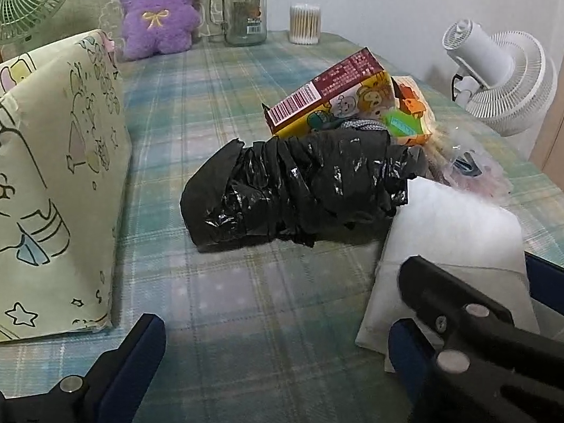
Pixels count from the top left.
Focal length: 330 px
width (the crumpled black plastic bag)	53mm
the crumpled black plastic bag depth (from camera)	138mm
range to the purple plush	412mm
